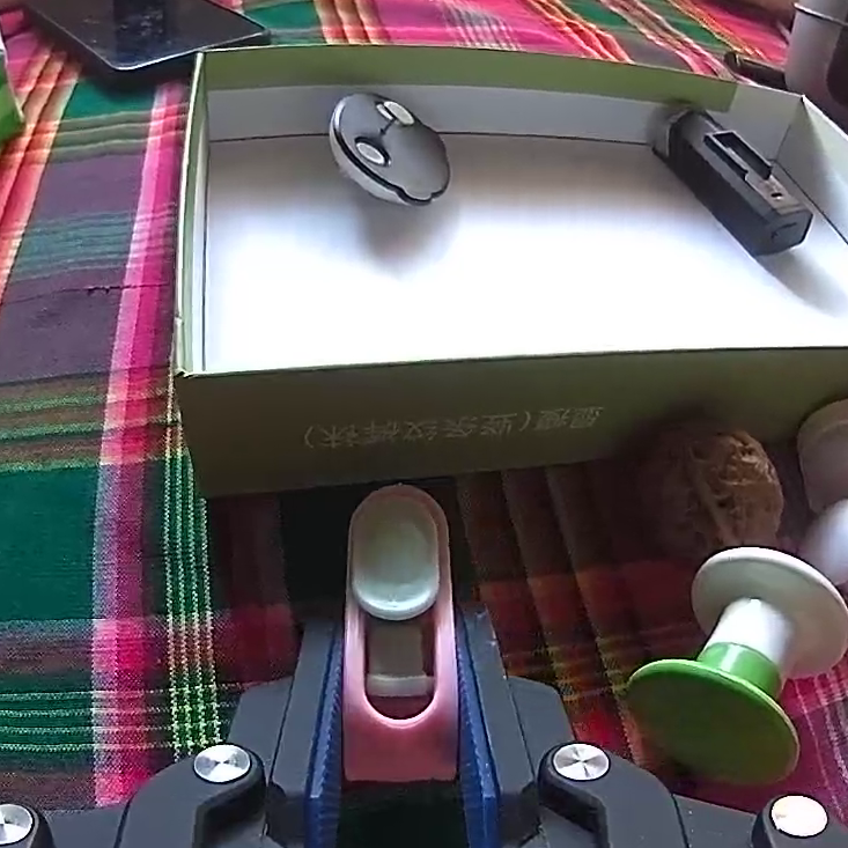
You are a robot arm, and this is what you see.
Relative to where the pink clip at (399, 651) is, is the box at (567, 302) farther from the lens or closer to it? Farther
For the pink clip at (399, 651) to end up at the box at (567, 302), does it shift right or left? Right
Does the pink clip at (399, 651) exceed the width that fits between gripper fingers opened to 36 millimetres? No
